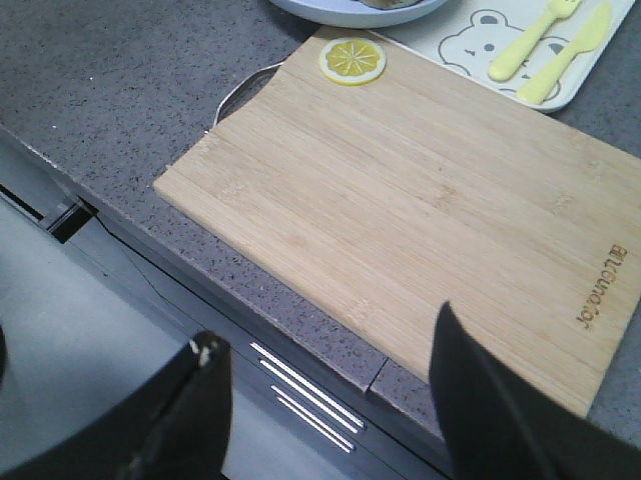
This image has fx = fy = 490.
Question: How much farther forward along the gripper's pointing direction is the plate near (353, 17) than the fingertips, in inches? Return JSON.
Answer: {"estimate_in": 14.5}

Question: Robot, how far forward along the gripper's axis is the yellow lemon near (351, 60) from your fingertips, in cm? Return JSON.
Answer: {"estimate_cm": 36.0}

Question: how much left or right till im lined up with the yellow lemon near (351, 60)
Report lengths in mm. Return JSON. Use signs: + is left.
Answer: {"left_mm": -24}

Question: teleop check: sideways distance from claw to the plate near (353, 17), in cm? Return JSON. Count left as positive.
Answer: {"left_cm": -2.5}

